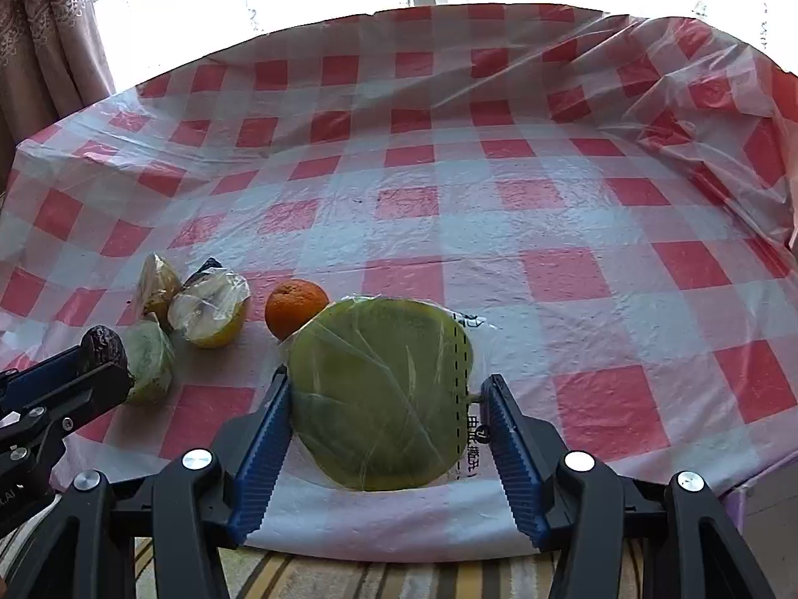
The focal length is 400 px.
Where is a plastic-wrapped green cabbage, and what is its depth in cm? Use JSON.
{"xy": [378, 371], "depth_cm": 11.2}
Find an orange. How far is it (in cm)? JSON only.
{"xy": [296, 302], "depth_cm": 22.7}
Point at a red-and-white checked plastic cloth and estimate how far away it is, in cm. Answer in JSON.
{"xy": [602, 186], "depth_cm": 33.1}
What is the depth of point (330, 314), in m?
0.118
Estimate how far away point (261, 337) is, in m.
0.252
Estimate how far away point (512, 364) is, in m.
0.207
